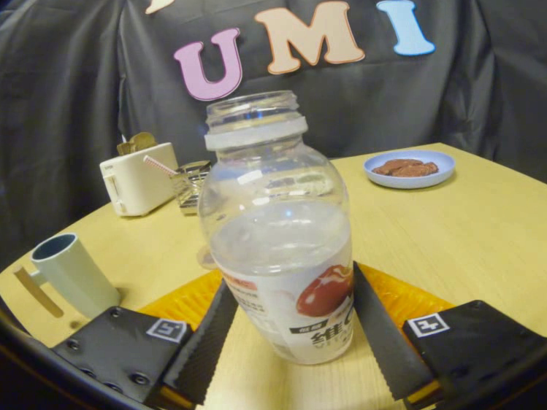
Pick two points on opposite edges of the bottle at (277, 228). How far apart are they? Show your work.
True size ≈ 5.8 cm
Edge pixels: (205, 235), (349, 223)
Size in the image = √((349 − 205)² + (235 − 223)²) = 144 px
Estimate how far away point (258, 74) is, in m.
0.764
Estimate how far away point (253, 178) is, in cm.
8.4
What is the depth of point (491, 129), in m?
0.616
